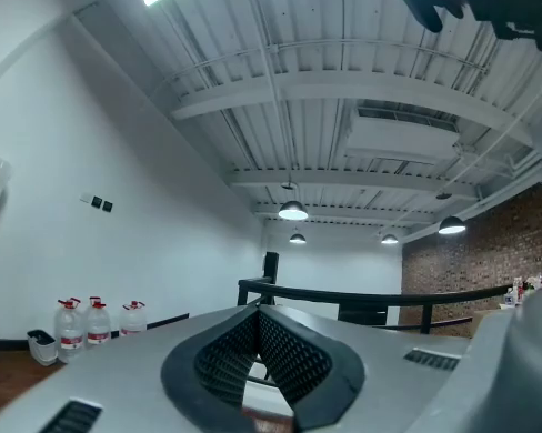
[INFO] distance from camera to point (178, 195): 207 cm
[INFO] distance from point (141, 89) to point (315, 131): 227 cm
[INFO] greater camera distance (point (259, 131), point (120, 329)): point (259, 131)
